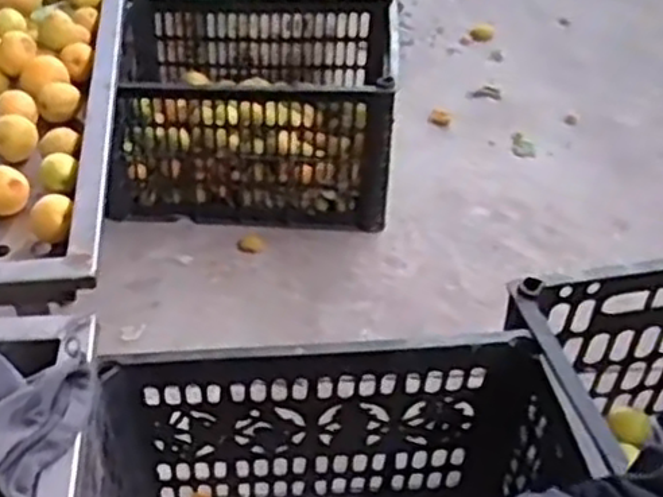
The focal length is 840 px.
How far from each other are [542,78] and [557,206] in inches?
15.64

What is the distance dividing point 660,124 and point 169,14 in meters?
0.92

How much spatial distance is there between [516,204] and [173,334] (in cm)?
64.4

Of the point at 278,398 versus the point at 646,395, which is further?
the point at 646,395

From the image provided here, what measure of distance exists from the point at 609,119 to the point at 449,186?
0.37 meters

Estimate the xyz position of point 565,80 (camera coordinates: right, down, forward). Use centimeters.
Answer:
(45.0, -33.2, 180.1)

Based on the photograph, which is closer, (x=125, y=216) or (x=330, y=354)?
(x=330, y=354)

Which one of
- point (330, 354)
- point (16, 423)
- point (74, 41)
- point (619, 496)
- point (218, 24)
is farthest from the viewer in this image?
point (218, 24)

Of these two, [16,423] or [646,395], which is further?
[646,395]

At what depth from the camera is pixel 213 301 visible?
4.143 feet

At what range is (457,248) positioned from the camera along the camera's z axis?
1408 millimetres

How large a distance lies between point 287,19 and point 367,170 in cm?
36.4

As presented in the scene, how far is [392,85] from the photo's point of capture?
1.27 m

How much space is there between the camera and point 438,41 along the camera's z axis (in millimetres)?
1925

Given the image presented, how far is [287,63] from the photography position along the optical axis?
5.214 ft

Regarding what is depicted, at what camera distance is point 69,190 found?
2.628 feet

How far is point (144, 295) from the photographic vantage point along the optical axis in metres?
1.28

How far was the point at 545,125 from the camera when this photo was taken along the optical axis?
1.65 meters

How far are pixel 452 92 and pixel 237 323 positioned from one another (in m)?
0.75

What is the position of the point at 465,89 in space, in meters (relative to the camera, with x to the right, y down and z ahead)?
(0.252, -0.311, 1.751)

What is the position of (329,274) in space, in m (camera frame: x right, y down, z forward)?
(-0.009, 0.041, 1.340)

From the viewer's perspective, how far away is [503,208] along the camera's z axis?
150.1 centimetres

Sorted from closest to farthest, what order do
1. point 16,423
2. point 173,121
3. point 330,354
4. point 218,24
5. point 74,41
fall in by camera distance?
point 16,423, point 330,354, point 74,41, point 173,121, point 218,24
